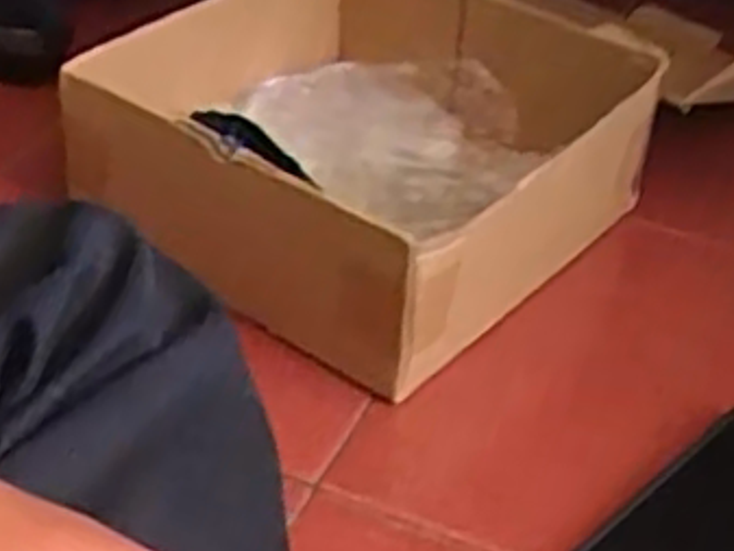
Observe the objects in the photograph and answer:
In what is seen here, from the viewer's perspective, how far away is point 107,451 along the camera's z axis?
1.014ft

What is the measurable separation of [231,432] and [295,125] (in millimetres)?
519

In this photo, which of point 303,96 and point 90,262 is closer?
point 90,262

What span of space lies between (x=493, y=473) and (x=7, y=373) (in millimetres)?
367

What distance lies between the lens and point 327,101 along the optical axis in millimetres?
855

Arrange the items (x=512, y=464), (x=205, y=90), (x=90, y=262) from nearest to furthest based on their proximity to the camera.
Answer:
(x=90, y=262), (x=512, y=464), (x=205, y=90)

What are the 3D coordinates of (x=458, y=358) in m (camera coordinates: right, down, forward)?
(0.048, 0.044, 0.680)

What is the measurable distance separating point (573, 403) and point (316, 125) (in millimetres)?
279

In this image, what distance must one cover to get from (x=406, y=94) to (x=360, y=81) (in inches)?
1.67

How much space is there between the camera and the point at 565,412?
66.4 centimetres

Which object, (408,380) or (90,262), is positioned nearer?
(90,262)

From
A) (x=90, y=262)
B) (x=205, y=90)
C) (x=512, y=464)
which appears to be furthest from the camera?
(x=205, y=90)

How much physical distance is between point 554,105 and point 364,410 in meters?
0.24

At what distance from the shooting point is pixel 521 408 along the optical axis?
2.208 ft

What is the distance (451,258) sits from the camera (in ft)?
2.04

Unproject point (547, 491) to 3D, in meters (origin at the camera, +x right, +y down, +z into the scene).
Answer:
(0.089, 0.106, 0.635)

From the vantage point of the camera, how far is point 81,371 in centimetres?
30.8

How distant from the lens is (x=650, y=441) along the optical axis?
655 mm

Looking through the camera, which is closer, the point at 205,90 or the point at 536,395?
the point at 536,395

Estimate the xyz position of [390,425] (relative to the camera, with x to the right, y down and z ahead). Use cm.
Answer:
(1.2, 7.6, 64.7)

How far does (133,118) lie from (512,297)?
0.23 meters

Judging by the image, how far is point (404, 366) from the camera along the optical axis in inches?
25.44

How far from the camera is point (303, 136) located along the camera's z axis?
835 mm
